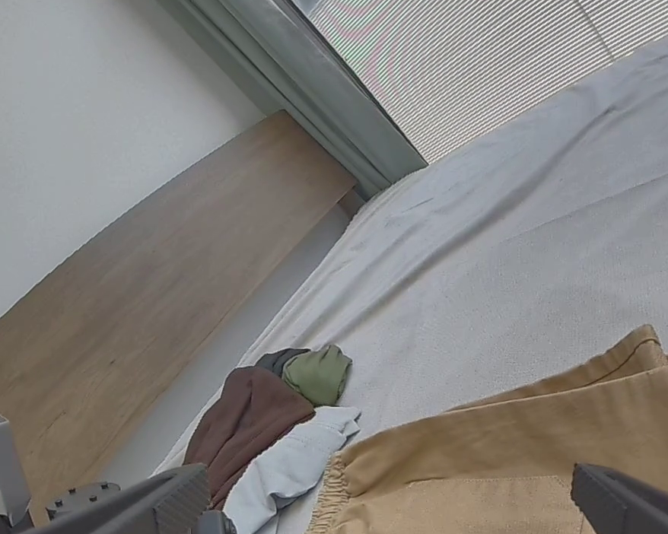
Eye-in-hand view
How far away does the spot at pixel (530, 335) sit from the point where this was shot? Report lengths in metres. Return JSON.
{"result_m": 0.319}
How far away does the spot at pixel (590, 32) sit from the point where this was shot? Report lengths in metres. Return JSON.
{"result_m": 0.809}
How far away does the spot at pixel (329, 316) sit from the point where this was shot? Report lengths in metres. Return JSON.
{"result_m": 0.740}
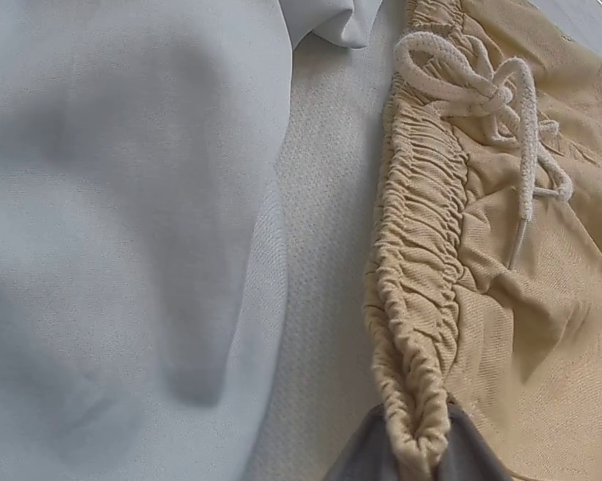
How far away does the spot at pixel (213, 170) sit from the point where this was shot? Report lengths in metres. Return JSON.
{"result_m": 0.077}
How far away does the spot at pixel (535, 465) sit from the point where this was shot? Report lengths in metres. Return JSON.
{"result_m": 0.109}
How far away does the spot at pixel (597, 359) sit from the point where this was shot? Report lengths in metres. Return JSON.
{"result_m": 0.150}
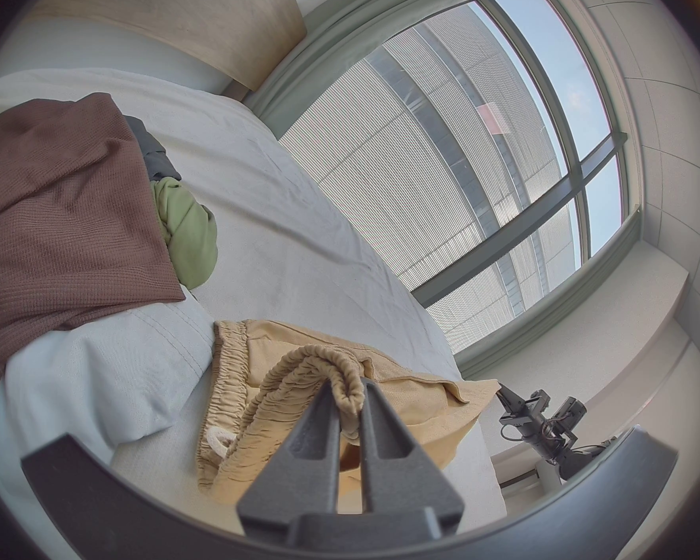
How far away does the spot at pixel (441, 316) sit from the point where this was shot? Report lengths in metres. Return JSON.
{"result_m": 1.481}
How far away does the spot at pixel (405, 150) sit from the point where this was shot? Report lengths in metres. Return JSON.
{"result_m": 0.978}
How far away does the spot at pixel (325, 191) sit from the point where this was shot? Report lengths in metres. Return JSON.
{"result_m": 1.070}
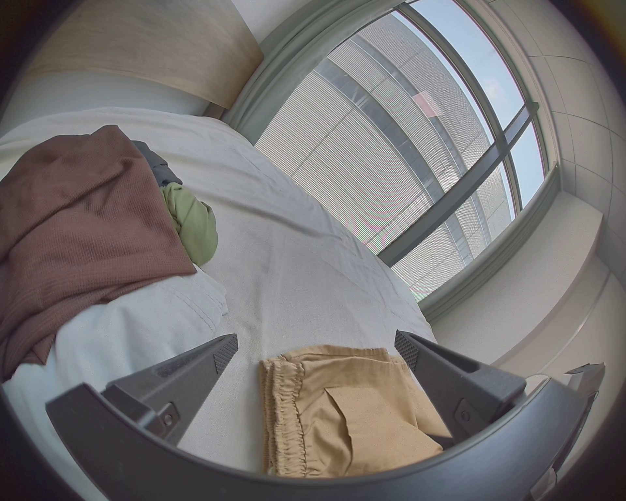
How far away does the spot at pixel (288, 256) sit from the point where this was shot? Report lengths in metres. Return JSON.
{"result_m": 0.367}
How far away does the spot at pixel (272, 371) sit from the point where this was shot? Report lengths in metres. Return JSON.
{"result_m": 0.142}
How far away does the spot at pixel (279, 296) sit from the point where this was shot? Report lengths in metres. Return JSON.
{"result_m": 0.271}
